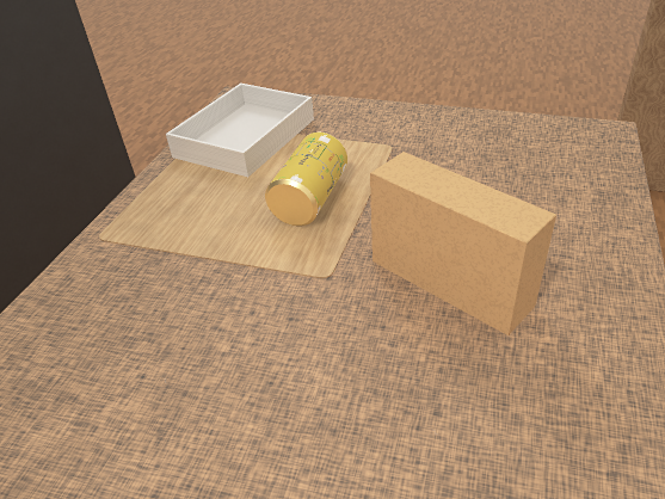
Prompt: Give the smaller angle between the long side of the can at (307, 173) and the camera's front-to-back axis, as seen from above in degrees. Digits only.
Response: 22

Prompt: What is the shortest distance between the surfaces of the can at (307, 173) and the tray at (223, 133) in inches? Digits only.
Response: 2.5

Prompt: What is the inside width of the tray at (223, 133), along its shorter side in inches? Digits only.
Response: 4.8

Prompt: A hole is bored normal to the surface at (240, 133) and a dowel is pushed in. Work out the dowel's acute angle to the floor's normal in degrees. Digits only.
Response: 0

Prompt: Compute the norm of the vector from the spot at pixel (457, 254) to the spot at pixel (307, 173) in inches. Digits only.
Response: 8.8

